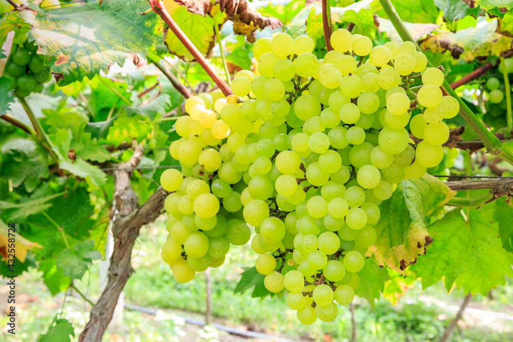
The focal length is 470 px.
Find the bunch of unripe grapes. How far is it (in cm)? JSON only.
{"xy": [311, 158], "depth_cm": 32.0}
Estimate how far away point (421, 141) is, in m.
0.303
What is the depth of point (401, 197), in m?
0.378
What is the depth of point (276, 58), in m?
0.333
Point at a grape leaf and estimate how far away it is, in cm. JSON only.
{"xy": [407, 221], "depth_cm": 36.6}
